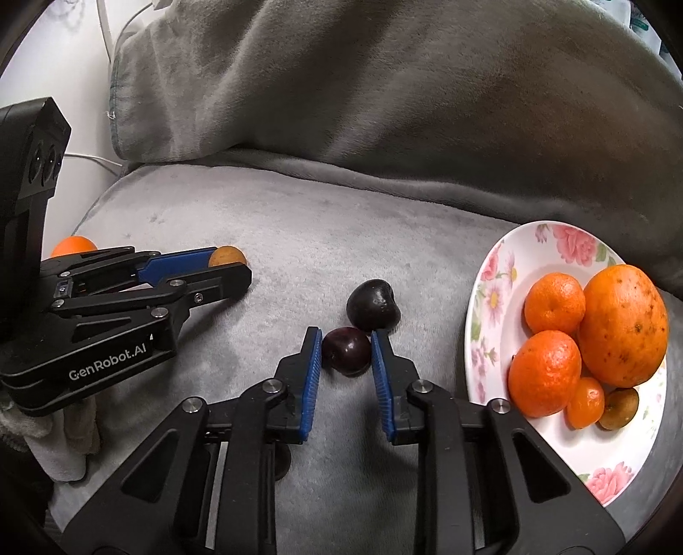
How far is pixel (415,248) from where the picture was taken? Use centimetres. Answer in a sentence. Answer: The estimated depth of pixel (415,248) from the camera is 16.1 centimetres.
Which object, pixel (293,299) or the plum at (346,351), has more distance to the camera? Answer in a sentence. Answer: Checking pixel (293,299) against the plum at (346,351), the farther from the camera turns out to be pixel (293,299).
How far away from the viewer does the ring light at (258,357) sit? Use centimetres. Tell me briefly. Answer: No ring light in view, so I can't say.
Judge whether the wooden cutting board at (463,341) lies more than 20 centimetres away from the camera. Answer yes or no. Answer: This photo doesn't show any wooden cutting board.
